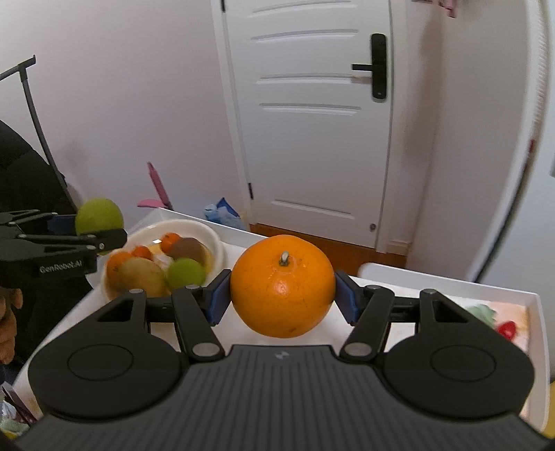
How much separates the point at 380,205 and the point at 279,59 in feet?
2.539

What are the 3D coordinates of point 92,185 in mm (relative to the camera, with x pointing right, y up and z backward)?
(-613, 110, -663)

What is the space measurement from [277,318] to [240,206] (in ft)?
4.419

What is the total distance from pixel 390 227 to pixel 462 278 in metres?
0.850

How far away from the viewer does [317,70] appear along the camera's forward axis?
89.0cm

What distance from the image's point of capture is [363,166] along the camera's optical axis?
40.97 inches

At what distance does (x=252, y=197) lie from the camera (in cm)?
143.3

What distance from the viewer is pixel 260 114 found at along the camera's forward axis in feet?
3.672

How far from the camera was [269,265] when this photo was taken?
11.4 cm

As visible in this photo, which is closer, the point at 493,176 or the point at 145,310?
the point at 145,310

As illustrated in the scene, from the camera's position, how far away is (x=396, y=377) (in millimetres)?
46

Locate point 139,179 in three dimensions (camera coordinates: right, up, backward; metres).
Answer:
(-0.521, 0.147, -0.835)

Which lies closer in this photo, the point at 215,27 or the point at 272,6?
the point at 272,6

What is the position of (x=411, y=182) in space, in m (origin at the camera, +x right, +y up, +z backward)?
(0.536, 0.155, -0.971)

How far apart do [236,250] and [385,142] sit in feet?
2.681

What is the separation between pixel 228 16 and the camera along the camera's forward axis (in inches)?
34.63

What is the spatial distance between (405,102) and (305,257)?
93.2 cm

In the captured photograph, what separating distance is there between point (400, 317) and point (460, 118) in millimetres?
555

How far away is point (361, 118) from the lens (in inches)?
36.38

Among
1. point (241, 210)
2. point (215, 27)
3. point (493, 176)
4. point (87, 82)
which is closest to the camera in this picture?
point (493, 176)

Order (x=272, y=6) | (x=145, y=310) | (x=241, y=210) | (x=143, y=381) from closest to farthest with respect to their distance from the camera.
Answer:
(x=143, y=381)
(x=145, y=310)
(x=272, y=6)
(x=241, y=210)

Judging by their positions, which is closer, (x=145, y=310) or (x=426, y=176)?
(x=145, y=310)

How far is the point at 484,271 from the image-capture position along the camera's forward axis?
27.5cm
